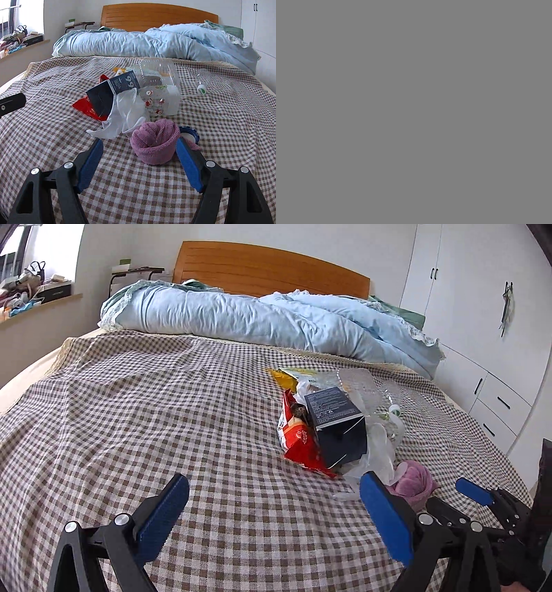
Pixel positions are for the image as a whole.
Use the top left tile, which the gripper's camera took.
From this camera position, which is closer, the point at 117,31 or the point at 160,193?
the point at 160,193

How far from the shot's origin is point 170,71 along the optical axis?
0.336 m

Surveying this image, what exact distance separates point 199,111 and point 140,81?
0.175 m

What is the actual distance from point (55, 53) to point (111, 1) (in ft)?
4.633

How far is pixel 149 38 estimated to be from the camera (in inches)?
24.72

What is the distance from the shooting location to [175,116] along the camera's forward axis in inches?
11.12

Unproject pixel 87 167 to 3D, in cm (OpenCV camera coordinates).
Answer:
(-3.5, 3.9, 7.7)

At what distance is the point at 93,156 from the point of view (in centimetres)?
8.9

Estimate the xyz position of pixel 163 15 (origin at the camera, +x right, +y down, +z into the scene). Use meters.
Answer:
(0.346, -1.350, 1.359)

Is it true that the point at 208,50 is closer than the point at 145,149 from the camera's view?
No

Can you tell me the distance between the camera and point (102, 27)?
983 mm

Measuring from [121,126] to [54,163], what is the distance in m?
0.125

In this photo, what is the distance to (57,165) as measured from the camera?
149 mm

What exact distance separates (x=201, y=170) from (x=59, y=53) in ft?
3.365

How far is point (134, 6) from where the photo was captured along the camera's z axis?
1.352m

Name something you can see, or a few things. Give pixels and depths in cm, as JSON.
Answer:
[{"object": "rumpled pale-blue quilt", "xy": [141, 44], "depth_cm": 62.0}, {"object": "wooden headboard", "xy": [157, 16], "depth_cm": 138.7}, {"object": "mauve rolled towel", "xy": [154, 142], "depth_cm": 17.2}, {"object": "dark cardboard box", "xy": [110, 93], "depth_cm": 21.8}, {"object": "checked bedspread", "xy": [233, 131], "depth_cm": 24.1}, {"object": "glossy red wrapper", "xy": [84, 107], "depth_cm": 25.1}]

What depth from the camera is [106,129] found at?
8.23 inches

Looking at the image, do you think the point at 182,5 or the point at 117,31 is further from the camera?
the point at 182,5
